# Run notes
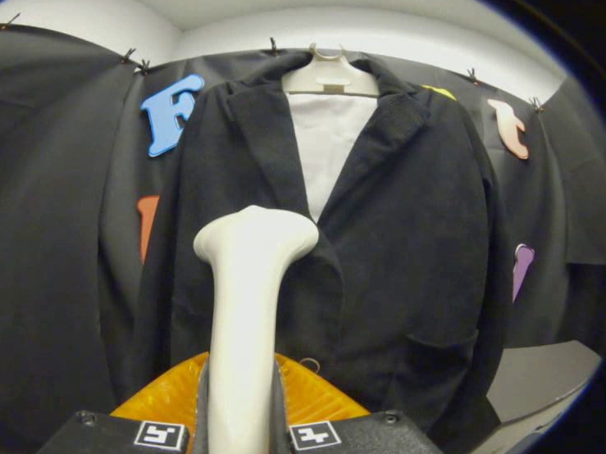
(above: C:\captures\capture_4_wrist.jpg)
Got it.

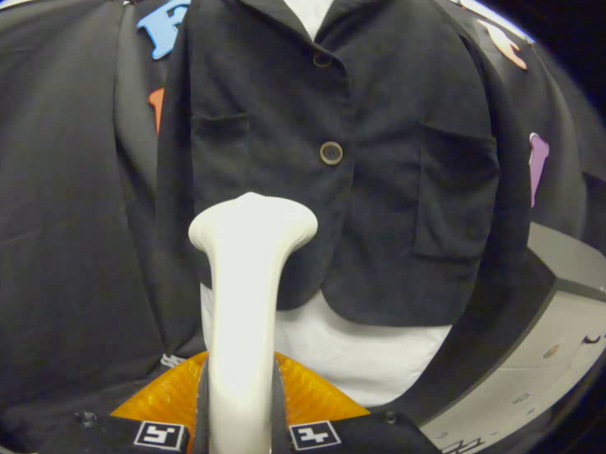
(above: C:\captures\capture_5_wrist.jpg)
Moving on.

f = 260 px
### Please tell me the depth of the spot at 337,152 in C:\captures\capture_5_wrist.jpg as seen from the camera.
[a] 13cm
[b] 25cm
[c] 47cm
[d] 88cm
[b] 25cm

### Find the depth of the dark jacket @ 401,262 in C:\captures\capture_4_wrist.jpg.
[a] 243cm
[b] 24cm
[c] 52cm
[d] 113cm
[b] 24cm

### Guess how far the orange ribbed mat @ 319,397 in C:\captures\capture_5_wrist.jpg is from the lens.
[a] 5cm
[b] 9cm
[b] 9cm

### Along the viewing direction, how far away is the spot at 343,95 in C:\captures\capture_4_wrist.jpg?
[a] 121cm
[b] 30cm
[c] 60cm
[b] 30cm

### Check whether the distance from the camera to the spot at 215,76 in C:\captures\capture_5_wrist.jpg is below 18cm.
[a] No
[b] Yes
[a] No

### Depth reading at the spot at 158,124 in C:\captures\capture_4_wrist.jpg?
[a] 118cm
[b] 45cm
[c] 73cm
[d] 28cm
[c] 73cm

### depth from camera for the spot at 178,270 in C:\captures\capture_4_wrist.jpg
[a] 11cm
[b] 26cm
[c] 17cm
[b] 26cm

